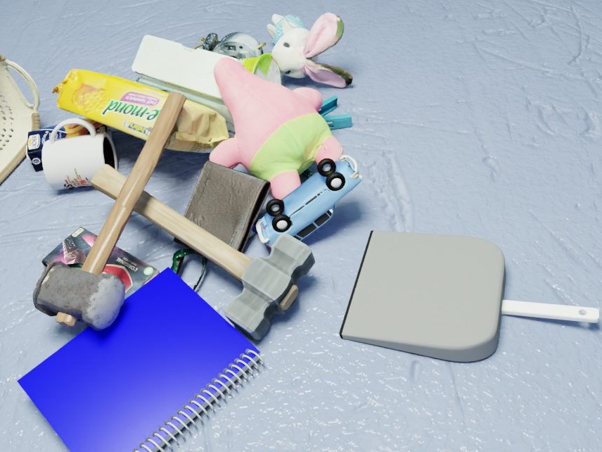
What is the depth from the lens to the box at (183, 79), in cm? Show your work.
Edge pixels: (131, 67), (232, 122)
Actual span across the line of sight: about 18.3 cm
Span in pixels = sqrt((232 - 131)^2 + (122 - 67)^2) = 115 px
Focal length: about 650 px
Depth = focal length * actual span / span in pixels = 650 * 18.3 / 115 = 103.4 cm
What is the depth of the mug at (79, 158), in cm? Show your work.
Edge pixels: (40, 160), (117, 160)
Actual span across the line of sight: about 11.3 cm
Span in pixels = 117 - 40 = 77 px
Depth = focal length * actual span / span in pixels = 650 * 11.3 / 77 = 95.4 cm
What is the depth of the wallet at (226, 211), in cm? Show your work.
Edge pixels: (249, 173), (220, 239)
Actual span across the line of sight: about 9.4 cm
Span in pixels = sqrt((249 - 220)^2 + (239 - 173)^2) = 72 px
Depth = focal length * actual span / span in pixels = 650 * 9.4 / 72 = 84.9 cm
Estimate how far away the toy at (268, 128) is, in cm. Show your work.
Edge pixels: (215, 64), (339, 158)
Actual span across the line of sight: about 21.7 cm
Span in pixels = sqrt((339 - 215)^2 + (158 - 64)^2) = 156 px
Depth = focal length * actual span / span in pixels = 650 * 21.7 / 156 = 90.4 cm
